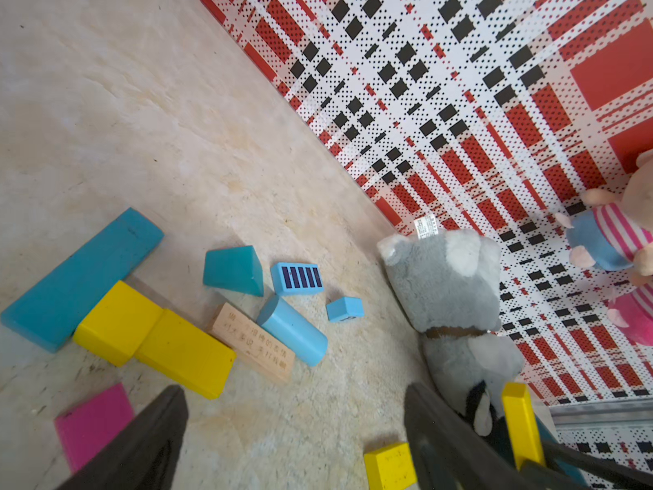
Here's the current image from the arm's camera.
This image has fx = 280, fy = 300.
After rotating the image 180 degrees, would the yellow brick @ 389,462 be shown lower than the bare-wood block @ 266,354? No
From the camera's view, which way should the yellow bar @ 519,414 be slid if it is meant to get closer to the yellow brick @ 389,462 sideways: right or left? Left
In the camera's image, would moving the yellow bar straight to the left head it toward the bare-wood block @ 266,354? Yes
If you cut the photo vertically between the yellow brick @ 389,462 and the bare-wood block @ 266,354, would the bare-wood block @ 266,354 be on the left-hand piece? Yes
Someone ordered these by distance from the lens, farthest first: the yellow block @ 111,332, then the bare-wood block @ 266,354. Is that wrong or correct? Wrong
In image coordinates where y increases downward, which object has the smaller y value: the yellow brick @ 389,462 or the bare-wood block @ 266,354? The bare-wood block
